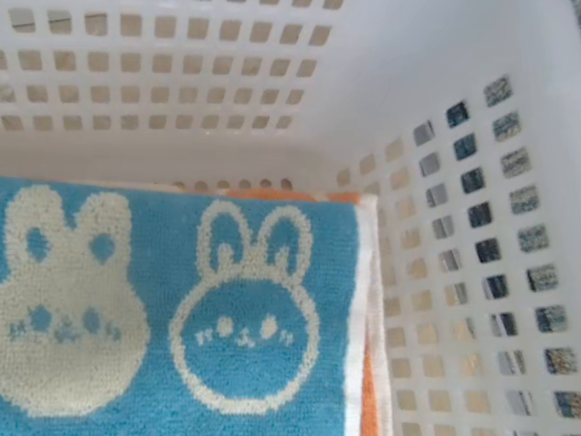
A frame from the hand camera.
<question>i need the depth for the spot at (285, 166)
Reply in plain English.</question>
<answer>In camera coordinates, the spot at (285, 166) has a depth of 21.5 centimeters.</answer>
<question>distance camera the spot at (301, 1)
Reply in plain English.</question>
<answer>The distance from the camera to the spot at (301, 1) is 16.3 centimeters.</answer>
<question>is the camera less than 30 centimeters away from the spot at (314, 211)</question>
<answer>Yep.</answer>
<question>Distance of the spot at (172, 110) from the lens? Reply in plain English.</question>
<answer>The depth of the spot at (172, 110) is 18.4 centimeters.</answer>
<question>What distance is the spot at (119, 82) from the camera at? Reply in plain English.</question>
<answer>The image puts the spot at (119, 82) at a depth of 16.7 centimeters.</answer>
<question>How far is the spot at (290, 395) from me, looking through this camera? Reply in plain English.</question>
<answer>The image puts the spot at (290, 395) at a depth of 16.1 centimeters.</answer>
